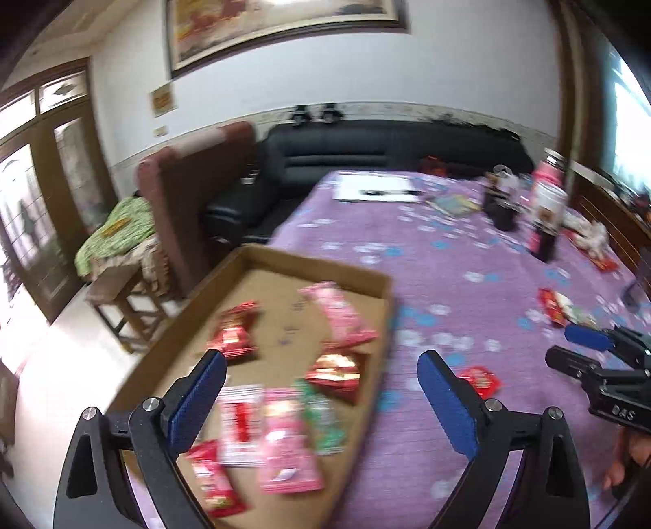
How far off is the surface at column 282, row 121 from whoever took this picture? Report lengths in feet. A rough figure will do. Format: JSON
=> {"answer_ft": 5}
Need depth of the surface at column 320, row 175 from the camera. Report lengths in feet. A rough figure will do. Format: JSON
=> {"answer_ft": 5}
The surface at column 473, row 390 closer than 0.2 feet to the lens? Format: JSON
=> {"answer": false}
